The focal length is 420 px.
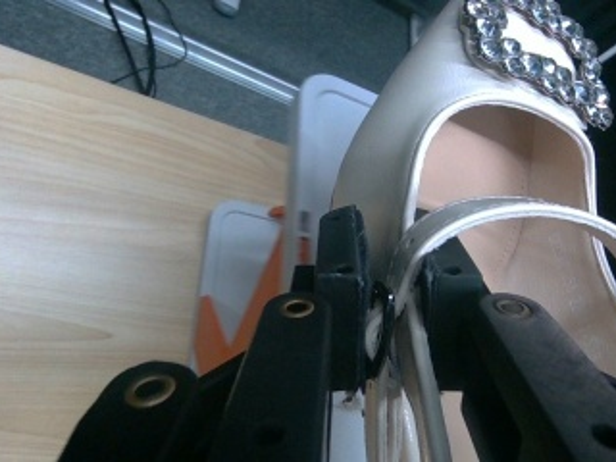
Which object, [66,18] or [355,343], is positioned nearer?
[355,343]

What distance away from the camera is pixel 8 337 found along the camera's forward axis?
26.2cm

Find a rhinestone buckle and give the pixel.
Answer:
[534, 56]

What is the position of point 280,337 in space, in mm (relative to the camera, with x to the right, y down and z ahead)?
(-4, 17, 66)

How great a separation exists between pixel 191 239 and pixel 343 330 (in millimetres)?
276

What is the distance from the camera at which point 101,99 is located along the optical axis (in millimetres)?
345

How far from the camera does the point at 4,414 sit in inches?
9.79

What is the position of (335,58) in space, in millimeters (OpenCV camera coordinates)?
(99, -599, 1447)

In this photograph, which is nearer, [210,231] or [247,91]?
[210,231]

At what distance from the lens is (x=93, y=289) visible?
0.29m

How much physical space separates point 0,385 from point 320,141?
23.0 centimetres

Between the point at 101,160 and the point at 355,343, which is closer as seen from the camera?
the point at 355,343

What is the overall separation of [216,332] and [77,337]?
0.09 metres

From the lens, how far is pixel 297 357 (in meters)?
0.06

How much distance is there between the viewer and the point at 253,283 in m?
0.34

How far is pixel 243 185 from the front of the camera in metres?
0.38

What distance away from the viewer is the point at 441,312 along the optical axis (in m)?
0.08

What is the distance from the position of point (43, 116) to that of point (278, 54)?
111.1cm
